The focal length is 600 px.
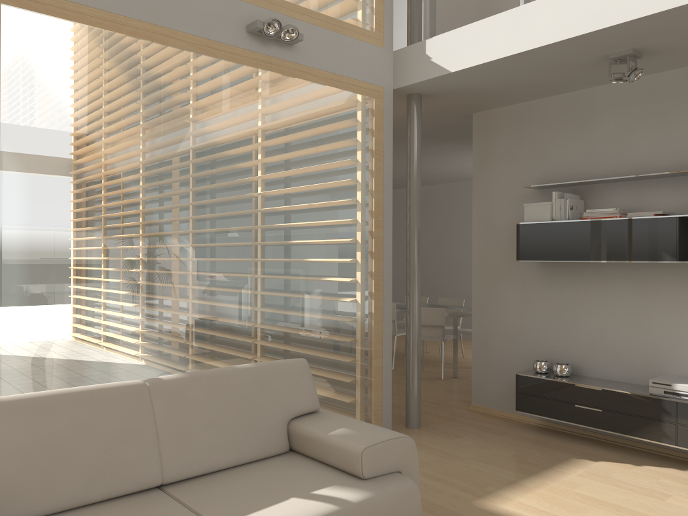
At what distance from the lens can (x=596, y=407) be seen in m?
4.27

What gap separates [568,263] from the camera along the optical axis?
475 cm

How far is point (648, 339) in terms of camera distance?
14.1 ft

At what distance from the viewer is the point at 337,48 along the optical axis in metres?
4.30

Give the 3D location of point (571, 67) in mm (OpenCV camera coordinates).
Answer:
(1576, -1320, 4129)

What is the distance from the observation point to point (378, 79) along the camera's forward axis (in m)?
4.58

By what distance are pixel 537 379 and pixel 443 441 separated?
88cm

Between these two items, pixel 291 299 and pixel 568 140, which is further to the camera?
pixel 568 140

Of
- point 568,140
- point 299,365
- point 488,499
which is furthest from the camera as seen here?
point 568,140

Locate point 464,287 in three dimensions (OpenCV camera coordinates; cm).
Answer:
(206, 50, 1019)

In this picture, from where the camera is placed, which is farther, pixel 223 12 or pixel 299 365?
pixel 223 12

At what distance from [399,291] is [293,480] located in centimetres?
890

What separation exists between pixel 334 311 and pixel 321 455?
1.66m

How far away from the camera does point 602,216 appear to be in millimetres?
4281

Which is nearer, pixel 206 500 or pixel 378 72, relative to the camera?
pixel 206 500

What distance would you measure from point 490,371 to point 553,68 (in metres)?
2.60

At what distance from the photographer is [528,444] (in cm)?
441

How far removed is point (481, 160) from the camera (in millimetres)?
5375

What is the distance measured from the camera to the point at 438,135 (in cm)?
642

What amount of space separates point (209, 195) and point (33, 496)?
1963mm

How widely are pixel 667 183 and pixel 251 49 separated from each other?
3005 millimetres

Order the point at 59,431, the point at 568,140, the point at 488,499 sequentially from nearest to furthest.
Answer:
the point at 59,431 → the point at 488,499 → the point at 568,140

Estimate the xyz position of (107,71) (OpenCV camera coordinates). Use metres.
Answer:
(-1.28, -1.01, 3.22)
